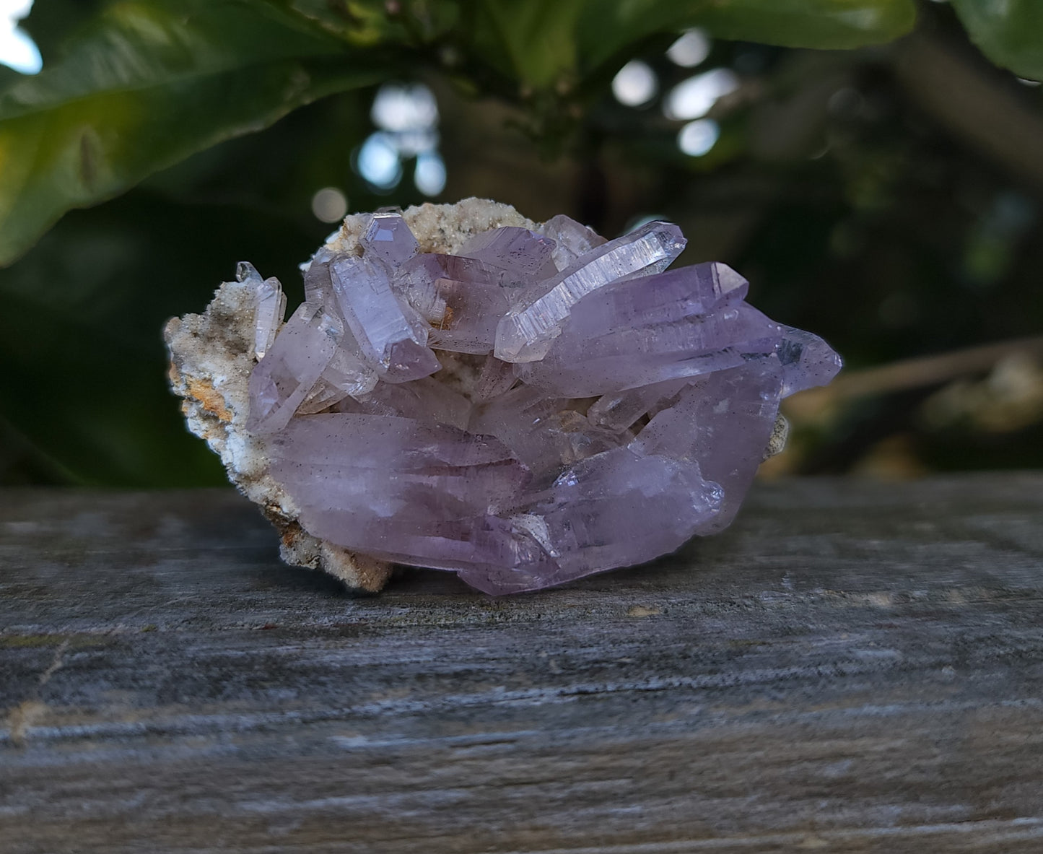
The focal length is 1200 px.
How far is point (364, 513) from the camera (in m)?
0.109
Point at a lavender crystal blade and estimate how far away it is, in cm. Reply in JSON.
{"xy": [581, 283], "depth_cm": 10.9}
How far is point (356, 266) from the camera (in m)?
0.108
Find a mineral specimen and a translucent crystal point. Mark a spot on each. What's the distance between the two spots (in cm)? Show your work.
Mineral specimen: pixel (496, 398), depth ~ 11.8 cm
Translucent crystal point: pixel (654, 333), depth ~ 10.9 cm
Gap across the image ~ 1.6 cm
Depth gap = 11.8 - 10.9 = 0.9 cm
Distance = sqrt(gap across the image**2 + depth gap**2) = sqrt(1.6**2 + 0.9**2) = 1.8 cm
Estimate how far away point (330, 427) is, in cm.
10.9
